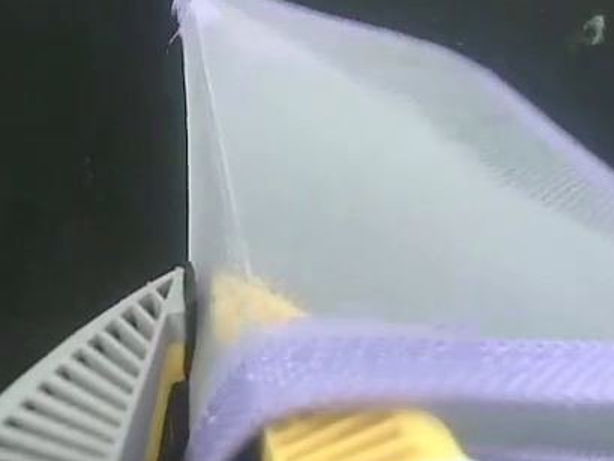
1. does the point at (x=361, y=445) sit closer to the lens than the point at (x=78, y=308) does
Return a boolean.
True
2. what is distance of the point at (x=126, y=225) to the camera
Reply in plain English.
The point at (x=126, y=225) appears at a camera distance of 230 mm.
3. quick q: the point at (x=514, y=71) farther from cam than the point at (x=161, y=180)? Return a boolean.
True
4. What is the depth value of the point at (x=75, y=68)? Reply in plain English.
The distance from the camera to the point at (x=75, y=68) comes out to 261 mm.
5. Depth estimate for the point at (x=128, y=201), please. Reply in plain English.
The range from the camera to the point at (x=128, y=201) is 235 mm.
